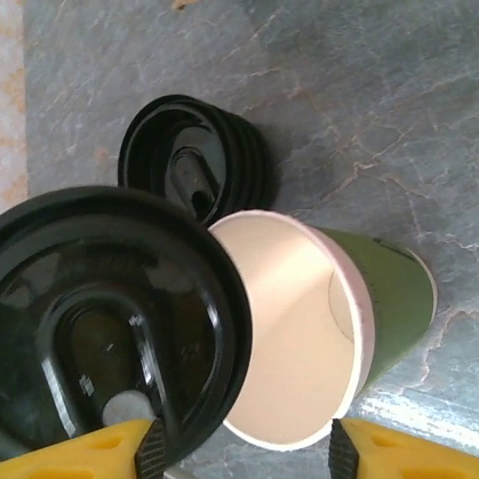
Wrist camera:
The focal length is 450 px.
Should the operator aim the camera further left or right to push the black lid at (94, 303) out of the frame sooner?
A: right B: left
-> A: right
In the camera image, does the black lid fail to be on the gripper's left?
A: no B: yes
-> A: no
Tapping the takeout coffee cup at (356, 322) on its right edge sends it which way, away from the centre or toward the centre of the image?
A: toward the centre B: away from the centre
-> A: toward the centre
